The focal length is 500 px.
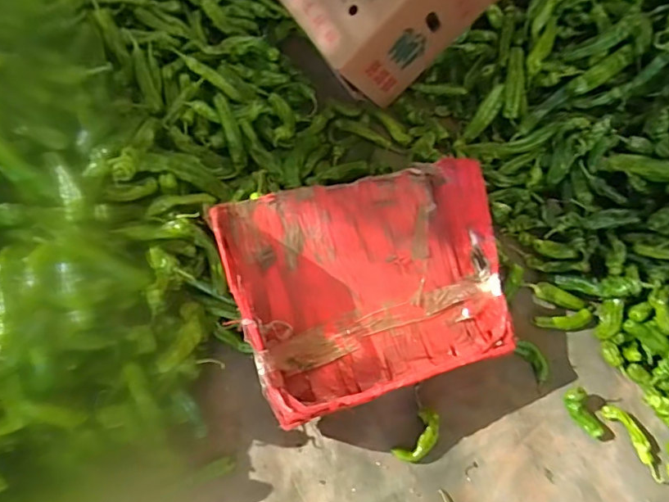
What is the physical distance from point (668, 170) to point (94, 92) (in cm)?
121.6

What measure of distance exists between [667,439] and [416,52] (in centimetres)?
107.5

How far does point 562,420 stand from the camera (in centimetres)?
106.5

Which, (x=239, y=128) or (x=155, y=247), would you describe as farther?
(x=239, y=128)

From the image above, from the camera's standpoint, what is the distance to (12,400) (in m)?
0.945

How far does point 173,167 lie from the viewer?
43.71 inches

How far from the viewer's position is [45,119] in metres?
1.020

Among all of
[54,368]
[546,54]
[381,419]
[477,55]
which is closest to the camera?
[54,368]

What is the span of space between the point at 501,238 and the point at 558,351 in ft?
1.000

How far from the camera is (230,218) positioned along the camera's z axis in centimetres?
107.2

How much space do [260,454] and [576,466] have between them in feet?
2.278

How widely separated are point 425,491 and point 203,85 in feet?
3.624

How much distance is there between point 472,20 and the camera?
127.9cm

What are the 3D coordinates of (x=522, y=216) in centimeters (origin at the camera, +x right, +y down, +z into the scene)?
(47.0, -8.5, 122.0)

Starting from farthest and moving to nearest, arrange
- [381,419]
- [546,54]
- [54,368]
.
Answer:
[546,54], [381,419], [54,368]

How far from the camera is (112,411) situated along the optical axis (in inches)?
40.35

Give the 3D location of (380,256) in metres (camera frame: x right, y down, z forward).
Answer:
(0.107, 0.015, 1.137)

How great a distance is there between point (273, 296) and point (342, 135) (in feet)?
1.691

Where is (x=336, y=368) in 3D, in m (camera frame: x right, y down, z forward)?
(0.007, 0.258, 1.078)

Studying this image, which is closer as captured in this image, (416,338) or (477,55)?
(416,338)

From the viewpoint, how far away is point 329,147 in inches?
51.67

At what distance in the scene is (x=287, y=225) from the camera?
1105 millimetres
